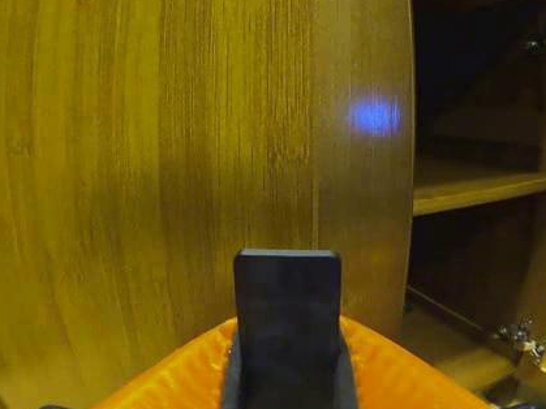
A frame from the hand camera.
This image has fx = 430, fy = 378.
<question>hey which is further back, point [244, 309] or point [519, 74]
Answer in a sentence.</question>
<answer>Between point [244, 309] and point [519, 74], the greater distance from the camera belongs to point [519, 74].</answer>
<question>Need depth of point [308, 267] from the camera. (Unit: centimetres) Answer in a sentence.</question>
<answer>From where the picture was taken, point [308, 267] is about 11.3 cm away.</answer>
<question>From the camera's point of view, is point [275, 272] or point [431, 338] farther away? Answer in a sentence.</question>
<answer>Seen from the camera, of point [431, 338] and point [275, 272] the further one is point [431, 338].</answer>
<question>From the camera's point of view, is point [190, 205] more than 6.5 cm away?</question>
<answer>Yes</answer>
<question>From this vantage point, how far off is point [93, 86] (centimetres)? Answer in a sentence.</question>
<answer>Along the camera's viewing axis, point [93, 86] is 14.2 cm out.</answer>
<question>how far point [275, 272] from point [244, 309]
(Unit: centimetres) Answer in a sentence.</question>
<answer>The vector from point [275, 272] to point [244, 309] has a length of 1.6 cm.</answer>
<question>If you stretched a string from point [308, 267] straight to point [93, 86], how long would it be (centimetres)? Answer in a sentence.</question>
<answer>From point [308, 267] to point [93, 86] it is 10.8 cm.</answer>
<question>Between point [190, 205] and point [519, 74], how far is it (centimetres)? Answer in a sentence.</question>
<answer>The vector from point [519, 74] to point [190, 205] has a length of 39.5 cm.</answer>
